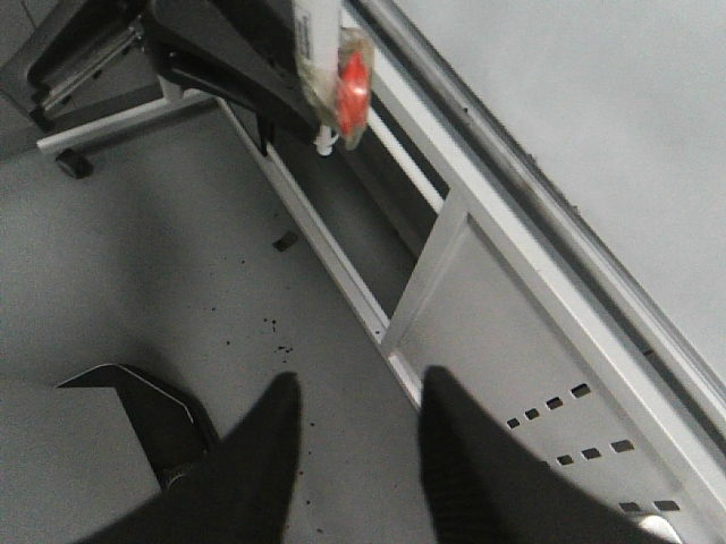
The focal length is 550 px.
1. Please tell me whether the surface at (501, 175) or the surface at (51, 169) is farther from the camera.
the surface at (51, 169)
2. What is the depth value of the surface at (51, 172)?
about 1201 mm
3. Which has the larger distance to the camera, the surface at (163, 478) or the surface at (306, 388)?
the surface at (306, 388)
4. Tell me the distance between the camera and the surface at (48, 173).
about 1199 mm
